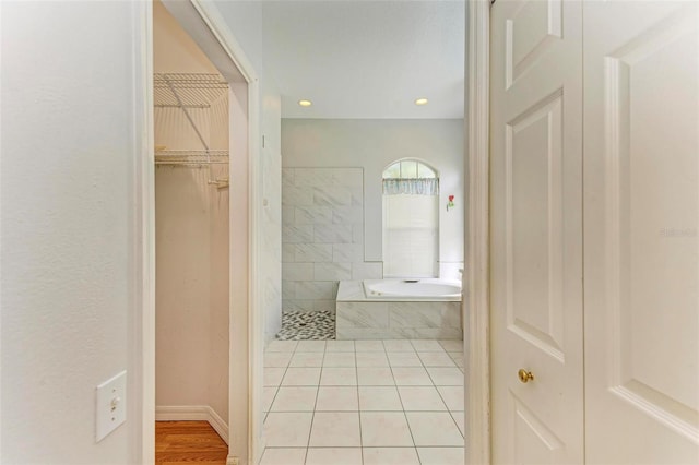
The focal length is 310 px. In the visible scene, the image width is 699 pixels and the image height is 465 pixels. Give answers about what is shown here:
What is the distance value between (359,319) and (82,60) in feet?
10.7

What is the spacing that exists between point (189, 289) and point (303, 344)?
1.65 m

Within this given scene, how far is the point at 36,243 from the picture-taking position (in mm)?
514

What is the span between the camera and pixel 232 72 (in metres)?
1.49

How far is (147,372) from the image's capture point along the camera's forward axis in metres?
0.75

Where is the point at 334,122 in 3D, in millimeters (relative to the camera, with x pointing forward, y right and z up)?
(4586, -222, 1649)

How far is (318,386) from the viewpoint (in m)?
2.51

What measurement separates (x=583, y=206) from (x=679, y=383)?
0.35 metres

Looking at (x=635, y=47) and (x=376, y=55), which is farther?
(x=376, y=55)

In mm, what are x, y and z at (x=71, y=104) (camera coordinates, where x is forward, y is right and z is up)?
(570, -519, 240)

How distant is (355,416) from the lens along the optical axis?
2131mm

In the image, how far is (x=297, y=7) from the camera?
7.45 ft

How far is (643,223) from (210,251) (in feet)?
6.91

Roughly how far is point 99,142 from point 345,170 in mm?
4072

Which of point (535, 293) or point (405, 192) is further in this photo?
point (405, 192)

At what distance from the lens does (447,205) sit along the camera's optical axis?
4703mm

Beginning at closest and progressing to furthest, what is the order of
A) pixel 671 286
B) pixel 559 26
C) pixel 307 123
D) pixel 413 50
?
1. pixel 671 286
2. pixel 559 26
3. pixel 413 50
4. pixel 307 123

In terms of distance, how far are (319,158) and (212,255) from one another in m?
2.89

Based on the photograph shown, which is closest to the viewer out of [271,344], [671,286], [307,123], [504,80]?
[671,286]

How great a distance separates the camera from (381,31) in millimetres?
2545

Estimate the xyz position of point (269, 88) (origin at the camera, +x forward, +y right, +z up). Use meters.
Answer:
(3.29, -0.86, 1.55)

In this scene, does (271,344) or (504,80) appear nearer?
(504,80)

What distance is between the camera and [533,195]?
849 mm
